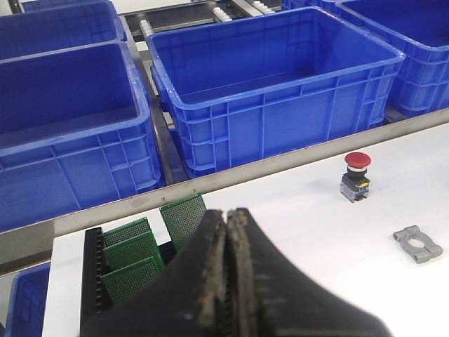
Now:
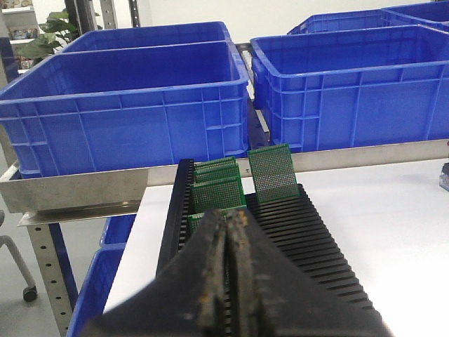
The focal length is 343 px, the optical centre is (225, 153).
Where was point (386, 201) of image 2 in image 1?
[296, 219]
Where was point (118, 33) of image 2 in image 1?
out of view
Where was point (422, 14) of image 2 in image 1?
out of view
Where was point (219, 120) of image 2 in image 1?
[124, 160]
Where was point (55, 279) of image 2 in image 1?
out of view
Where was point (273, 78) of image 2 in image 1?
[176, 107]
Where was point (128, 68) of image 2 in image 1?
[3, 84]
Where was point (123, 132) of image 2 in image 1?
[12, 190]
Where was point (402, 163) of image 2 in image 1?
[308, 164]
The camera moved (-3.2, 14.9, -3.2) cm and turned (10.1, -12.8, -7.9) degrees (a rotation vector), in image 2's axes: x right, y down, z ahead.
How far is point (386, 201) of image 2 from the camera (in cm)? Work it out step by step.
Same point in image 1: (296, 219)
Lens distortion: small
With the camera's turn undone = (296, 219) rotated by (-10.1, 12.8, 7.9) degrees = (372, 309)
Shift in y = 309 − 201 = 108 px
Pixels from centre = 309 − 153 = 156 px
Depth = (focal length × move down − pixels from centre × move ahead) / shift = (343 × 14.9 − 156 × (-3.2)) / 108 = (5110.7 − (-499.2)) / 108 = 5609.9 / 108 = 51.9 cm
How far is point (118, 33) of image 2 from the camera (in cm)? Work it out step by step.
Same point in image 1: out of view, so can't triangulate
Estimated depth ≈ 105.2 cm
